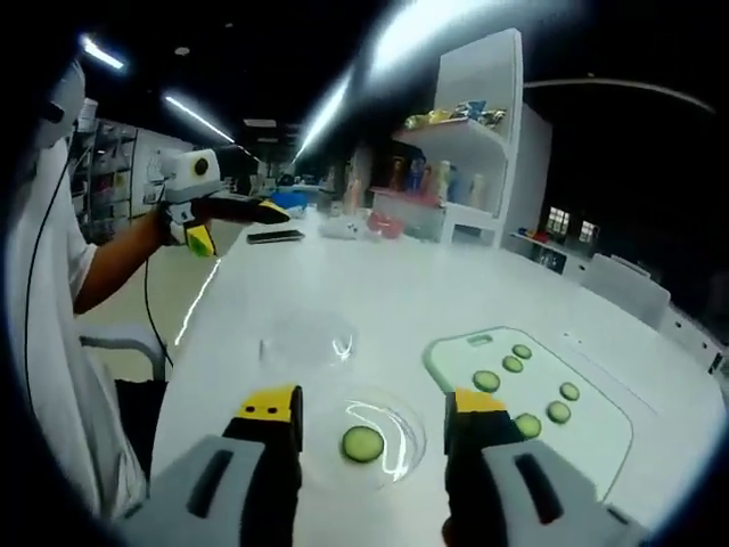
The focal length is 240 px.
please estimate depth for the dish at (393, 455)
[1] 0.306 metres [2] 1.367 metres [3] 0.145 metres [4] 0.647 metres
3

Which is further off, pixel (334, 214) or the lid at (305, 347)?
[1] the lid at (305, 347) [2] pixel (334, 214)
2

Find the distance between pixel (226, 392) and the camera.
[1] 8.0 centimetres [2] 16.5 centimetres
2

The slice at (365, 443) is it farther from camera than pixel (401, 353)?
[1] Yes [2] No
2

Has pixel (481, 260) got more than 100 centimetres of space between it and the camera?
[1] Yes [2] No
2

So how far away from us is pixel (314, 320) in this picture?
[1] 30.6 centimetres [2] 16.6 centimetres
1

